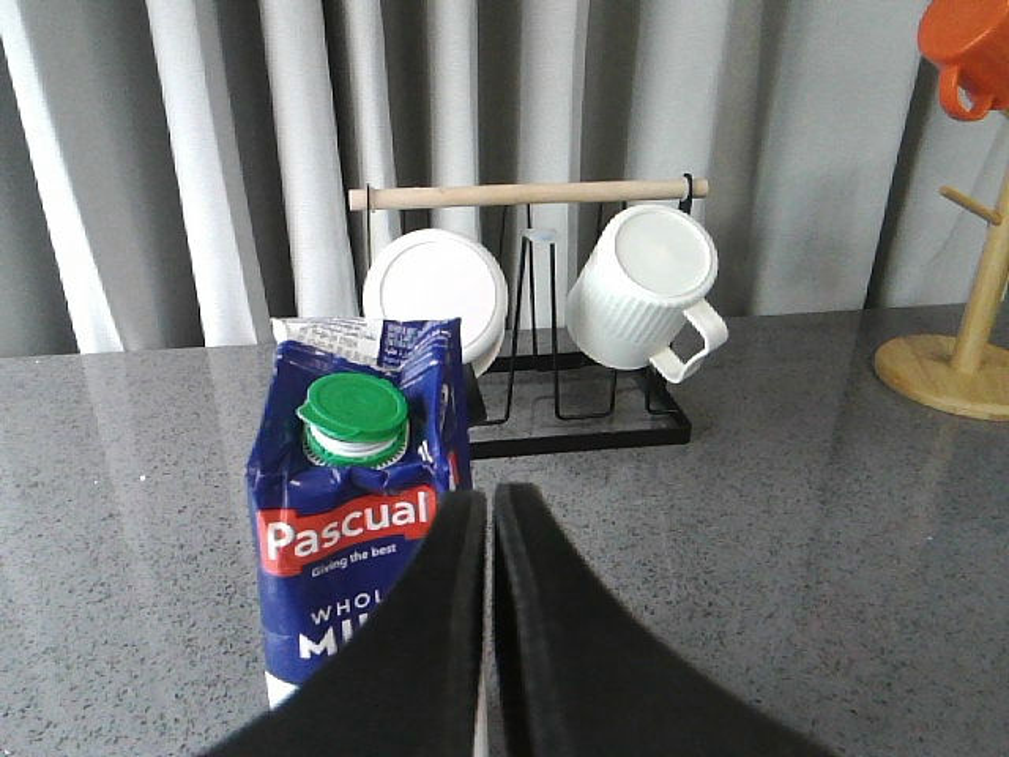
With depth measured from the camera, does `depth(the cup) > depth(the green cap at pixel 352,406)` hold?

Yes.

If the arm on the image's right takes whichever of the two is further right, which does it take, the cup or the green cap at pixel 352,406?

The cup.

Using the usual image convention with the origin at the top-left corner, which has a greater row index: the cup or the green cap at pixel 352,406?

The green cap.

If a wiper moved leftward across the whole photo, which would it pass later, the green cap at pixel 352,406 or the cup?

The green cap.

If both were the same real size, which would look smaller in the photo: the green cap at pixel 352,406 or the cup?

The cup.

